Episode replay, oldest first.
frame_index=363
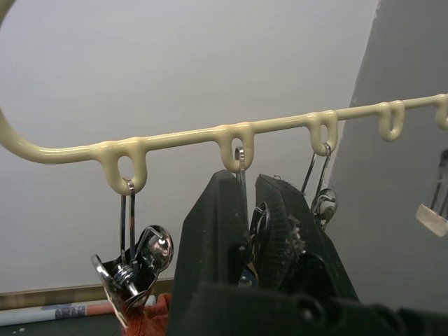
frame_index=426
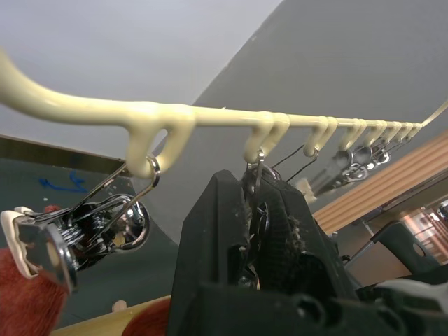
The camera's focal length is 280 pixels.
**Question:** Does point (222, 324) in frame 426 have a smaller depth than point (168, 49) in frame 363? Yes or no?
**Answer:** Yes.

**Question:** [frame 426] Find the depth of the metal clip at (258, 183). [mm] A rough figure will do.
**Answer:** 88 millimeters.

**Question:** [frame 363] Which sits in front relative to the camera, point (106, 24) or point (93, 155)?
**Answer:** Point (93, 155).

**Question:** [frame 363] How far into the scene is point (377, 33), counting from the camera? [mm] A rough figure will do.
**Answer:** 763 millimeters.

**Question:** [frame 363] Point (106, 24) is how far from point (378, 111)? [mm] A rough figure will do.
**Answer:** 619 millimeters.

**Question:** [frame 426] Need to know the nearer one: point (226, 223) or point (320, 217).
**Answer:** Point (226, 223).

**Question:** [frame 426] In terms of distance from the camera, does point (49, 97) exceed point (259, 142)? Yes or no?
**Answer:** No.

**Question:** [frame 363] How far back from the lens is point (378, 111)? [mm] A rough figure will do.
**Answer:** 143 millimeters.

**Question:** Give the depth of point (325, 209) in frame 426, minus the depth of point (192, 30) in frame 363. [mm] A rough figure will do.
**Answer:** -118 millimeters.

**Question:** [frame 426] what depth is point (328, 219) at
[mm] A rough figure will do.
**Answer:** 521 millimeters.

